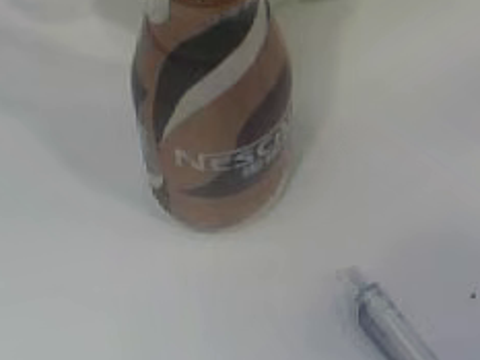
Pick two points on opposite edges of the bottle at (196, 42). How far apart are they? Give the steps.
True size ≈ 4.7 cm
Edges: (139, 42), (283, 42)
Apparent size = 283 - 139 = 144 px
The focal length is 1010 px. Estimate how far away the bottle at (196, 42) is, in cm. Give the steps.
Distance from the camera = focal length × true size / apparent size = 1010 × 4.7 / 144 = 33.0 cm
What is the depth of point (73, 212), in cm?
42.0
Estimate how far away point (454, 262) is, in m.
0.411
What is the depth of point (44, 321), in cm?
40.3
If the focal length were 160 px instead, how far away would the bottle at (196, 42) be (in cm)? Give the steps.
Distance from the camera = focal length × true size / apparent size = 160 × 4.7 / 144 = 5.2 cm
